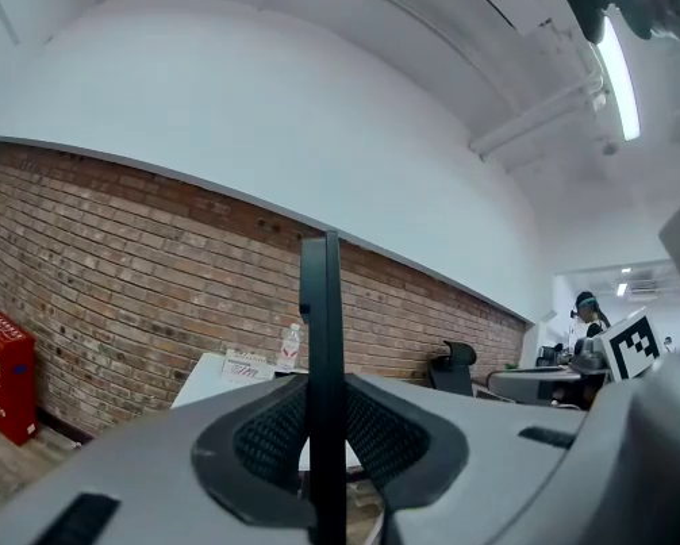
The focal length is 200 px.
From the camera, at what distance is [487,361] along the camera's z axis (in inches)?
65.42

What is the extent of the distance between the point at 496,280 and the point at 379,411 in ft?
6.384

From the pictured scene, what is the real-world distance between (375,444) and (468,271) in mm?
1532

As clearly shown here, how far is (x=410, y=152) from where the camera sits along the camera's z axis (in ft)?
3.951

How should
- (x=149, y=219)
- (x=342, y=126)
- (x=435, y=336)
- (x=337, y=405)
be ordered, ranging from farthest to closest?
(x=435, y=336), (x=342, y=126), (x=149, y=219), (x=337, y=405)

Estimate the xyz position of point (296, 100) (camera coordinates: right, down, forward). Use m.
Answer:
(-0.211, -0.918, 0.886)

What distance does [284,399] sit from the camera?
0.244 ft

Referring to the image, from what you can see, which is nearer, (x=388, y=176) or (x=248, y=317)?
(x=248, y=317)

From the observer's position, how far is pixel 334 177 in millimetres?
933

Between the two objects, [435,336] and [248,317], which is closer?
[248,317]

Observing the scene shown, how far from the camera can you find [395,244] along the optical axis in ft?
3.448

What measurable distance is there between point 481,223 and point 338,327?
1.847 m

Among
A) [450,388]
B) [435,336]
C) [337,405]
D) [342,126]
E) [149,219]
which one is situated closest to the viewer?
[337,405]

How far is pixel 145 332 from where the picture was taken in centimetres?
62.9

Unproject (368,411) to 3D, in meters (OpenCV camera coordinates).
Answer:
(0.013, 0.061, 0.080)

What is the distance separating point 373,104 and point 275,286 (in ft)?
4.275

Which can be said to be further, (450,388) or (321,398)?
(450,388)

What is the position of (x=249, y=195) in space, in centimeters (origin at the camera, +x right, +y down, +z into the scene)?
(-36.8, -32.1, 76.4)

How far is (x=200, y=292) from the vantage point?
0.757 meters

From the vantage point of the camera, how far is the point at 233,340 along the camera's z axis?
2.613 feet

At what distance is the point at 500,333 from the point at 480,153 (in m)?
1.838

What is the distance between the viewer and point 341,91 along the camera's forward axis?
3.374ft

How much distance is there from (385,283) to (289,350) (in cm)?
68.8
